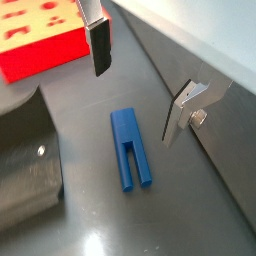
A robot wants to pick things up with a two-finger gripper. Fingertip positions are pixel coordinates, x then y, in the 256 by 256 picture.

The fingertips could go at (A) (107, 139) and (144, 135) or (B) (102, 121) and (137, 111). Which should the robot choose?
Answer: A

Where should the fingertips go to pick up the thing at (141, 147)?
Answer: [[107, 153], [147, 143]]

